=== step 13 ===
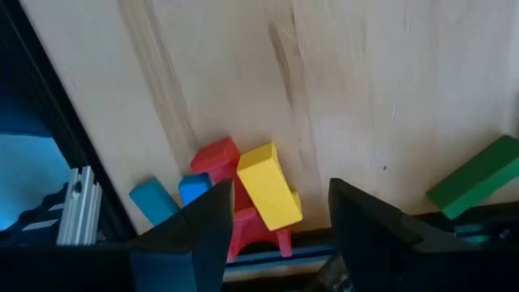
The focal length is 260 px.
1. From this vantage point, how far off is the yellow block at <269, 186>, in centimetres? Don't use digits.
Nineteen centimetres.
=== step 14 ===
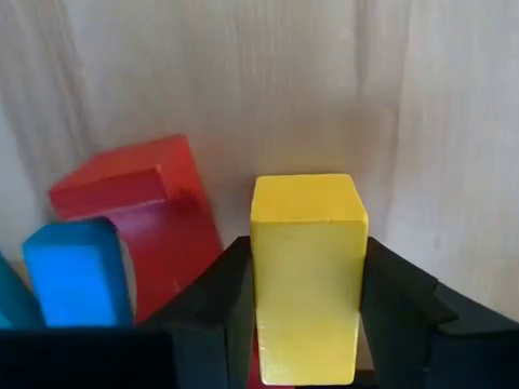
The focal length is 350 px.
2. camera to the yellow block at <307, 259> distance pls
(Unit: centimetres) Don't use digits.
Eight centimetres.
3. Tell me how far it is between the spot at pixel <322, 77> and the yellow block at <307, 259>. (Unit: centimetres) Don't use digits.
Five centimetres.
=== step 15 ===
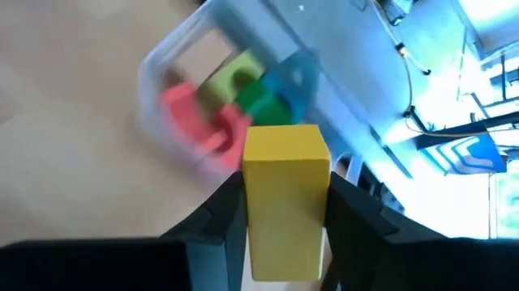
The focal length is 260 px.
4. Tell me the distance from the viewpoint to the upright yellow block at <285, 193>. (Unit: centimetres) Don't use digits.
Nine centimetres.
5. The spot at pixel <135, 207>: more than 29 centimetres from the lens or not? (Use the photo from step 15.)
No.
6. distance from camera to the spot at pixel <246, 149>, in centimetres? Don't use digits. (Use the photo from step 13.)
Twenty-two centimetres.
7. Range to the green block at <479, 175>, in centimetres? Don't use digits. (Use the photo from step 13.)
Twenty centimetres.
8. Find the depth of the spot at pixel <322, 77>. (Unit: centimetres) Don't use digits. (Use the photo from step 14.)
Ten centimetres.
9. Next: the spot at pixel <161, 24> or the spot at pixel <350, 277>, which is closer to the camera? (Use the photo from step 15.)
The spot at pixel <350, 277>.
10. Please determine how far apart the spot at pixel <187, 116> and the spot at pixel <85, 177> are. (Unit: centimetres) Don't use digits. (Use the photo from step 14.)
Three centimetres.
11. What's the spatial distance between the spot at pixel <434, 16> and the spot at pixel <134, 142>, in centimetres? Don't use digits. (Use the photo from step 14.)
Nine centimetres.
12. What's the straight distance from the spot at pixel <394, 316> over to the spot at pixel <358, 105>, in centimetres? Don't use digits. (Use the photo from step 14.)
Six centimetres.
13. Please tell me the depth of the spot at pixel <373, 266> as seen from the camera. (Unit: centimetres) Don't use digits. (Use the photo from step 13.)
Seven centimetres.
